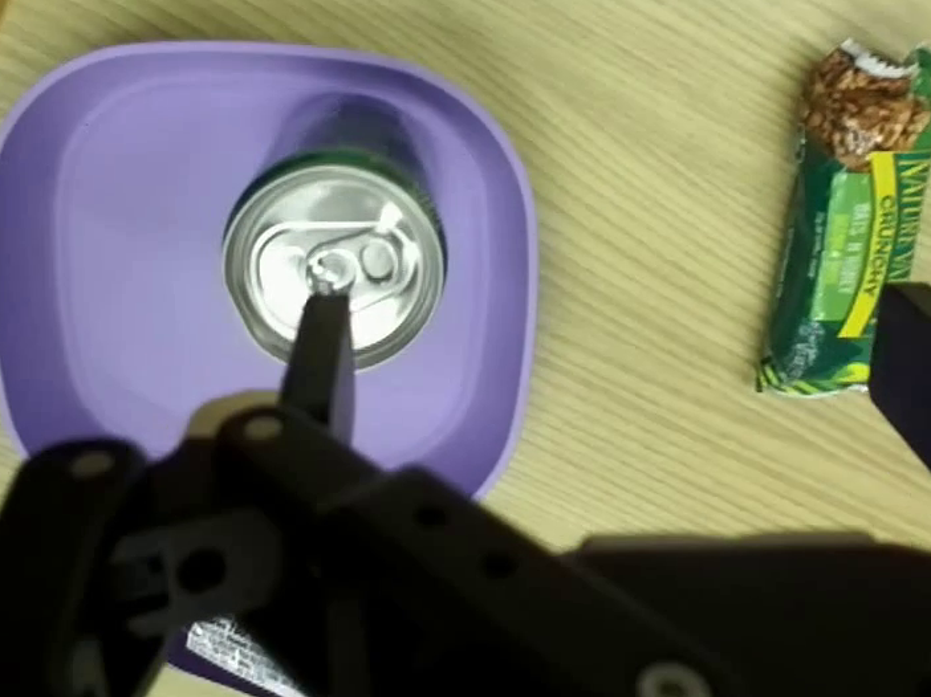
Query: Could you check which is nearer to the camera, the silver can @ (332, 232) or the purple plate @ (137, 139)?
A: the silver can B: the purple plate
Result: A
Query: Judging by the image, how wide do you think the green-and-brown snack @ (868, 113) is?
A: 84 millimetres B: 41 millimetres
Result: B
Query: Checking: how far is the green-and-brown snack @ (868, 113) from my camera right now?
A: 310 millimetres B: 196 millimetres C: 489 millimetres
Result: A
